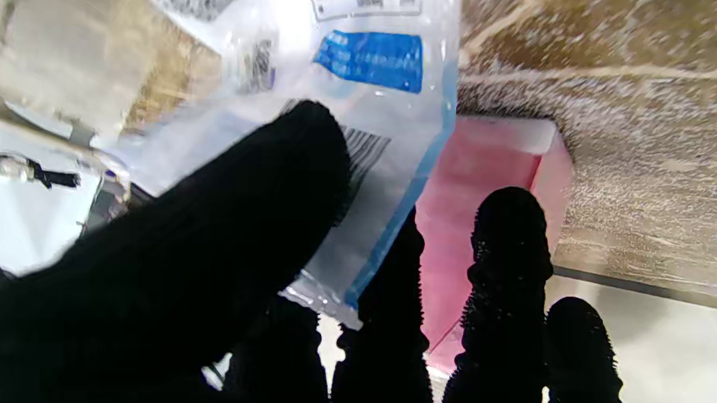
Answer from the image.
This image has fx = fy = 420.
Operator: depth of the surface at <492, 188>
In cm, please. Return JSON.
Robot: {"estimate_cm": 16.8}
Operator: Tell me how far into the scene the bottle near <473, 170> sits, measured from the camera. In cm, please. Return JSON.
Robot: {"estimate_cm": 17.3}
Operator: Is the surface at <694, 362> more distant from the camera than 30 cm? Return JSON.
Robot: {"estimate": true}
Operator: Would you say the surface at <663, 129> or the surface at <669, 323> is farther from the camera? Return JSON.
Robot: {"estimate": "surface at <669, 323>"}
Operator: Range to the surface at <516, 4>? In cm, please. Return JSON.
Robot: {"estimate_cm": 11.2}
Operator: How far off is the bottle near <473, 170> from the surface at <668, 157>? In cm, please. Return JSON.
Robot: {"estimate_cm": 7.3}
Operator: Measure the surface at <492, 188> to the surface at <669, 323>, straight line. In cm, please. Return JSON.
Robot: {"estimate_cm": 45.9}
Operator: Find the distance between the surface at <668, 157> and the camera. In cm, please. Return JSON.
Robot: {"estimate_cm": 16.0}
